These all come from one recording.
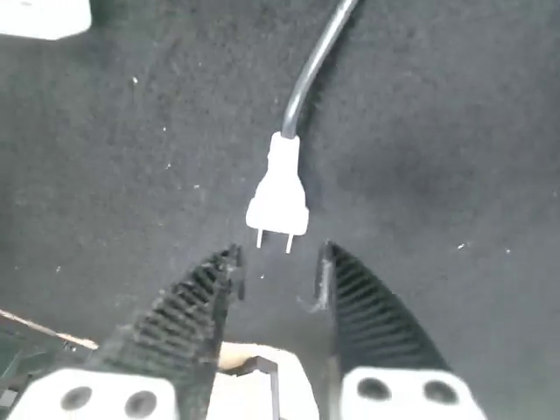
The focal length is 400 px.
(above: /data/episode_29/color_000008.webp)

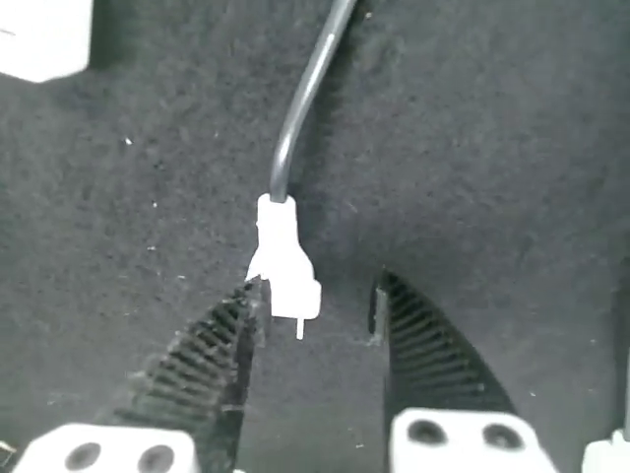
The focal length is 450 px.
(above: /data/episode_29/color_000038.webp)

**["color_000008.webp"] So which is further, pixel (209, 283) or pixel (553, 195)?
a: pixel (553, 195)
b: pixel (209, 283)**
a

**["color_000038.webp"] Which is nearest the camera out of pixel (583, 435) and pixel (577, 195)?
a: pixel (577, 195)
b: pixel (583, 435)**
a

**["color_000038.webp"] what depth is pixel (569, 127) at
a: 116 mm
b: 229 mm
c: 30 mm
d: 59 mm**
a

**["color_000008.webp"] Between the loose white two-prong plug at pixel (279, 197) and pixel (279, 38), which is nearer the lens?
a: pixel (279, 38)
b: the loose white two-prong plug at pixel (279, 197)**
a

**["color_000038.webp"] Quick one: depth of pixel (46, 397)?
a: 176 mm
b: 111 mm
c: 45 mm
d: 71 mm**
a

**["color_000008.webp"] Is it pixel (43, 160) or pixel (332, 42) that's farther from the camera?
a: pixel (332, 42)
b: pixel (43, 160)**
b

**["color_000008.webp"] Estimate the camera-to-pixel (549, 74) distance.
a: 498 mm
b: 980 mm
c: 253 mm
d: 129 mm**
d

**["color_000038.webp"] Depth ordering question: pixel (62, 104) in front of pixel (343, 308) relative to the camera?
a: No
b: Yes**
b

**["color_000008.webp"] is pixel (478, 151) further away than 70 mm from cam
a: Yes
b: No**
a

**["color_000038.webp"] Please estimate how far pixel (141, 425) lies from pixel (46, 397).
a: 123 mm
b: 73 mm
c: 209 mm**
a

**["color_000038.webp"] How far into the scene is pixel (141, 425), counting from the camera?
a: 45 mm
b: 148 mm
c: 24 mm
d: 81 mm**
d

